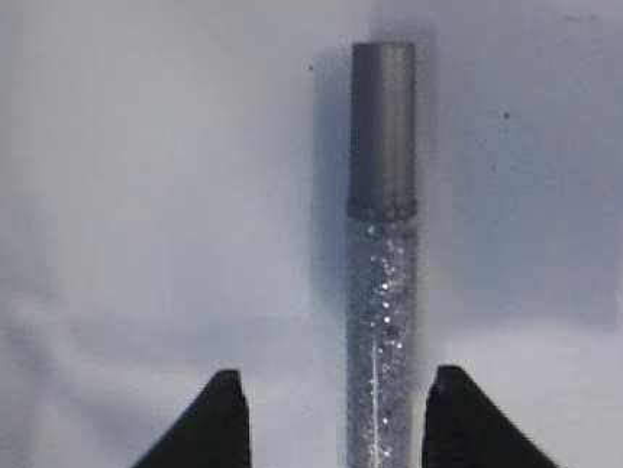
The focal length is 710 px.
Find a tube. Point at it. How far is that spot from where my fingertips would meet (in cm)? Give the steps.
Where the fingertips would meet: at (332, 387), depth ≈ 12.1 cm
Tube: at (378, 355), depth ≈ 14.1 cm
Ahead = object depth - fingertip depth = 14.1 - 12.1 = 2.0 cm
Right of the fingertips ≈ 0.9 cm
Down from the fingertips ≈ -0.2 cm
Straight-line distance = √(ahead² + right² + down²) = √(2.0² + 0.9² + (-0.2)²) = 2.2 cm
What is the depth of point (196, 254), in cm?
15.7
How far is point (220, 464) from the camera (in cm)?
9.3
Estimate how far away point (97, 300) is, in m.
0.17
